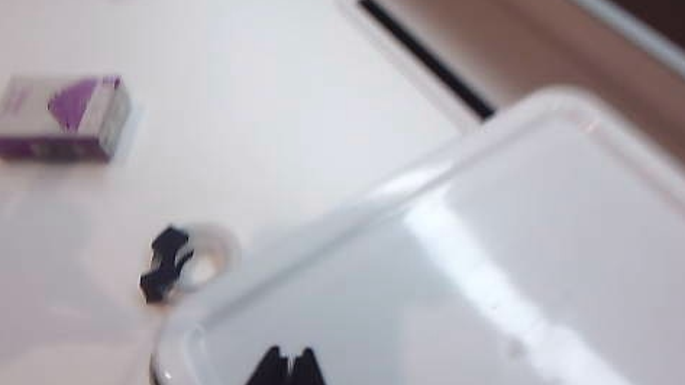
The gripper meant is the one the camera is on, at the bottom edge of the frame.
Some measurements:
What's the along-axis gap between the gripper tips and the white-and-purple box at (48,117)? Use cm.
~28.9 centimetres.
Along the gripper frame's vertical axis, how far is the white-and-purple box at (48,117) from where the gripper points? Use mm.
135 millimetres down.
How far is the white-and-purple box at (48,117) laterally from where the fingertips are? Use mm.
189 millimetres left.
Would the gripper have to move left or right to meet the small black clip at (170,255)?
Left.
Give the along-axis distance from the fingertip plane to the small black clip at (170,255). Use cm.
~20.4 centimetres.
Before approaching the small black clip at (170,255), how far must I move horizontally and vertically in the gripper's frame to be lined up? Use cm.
9.6 centimetres left, 17.0 centimetres down.
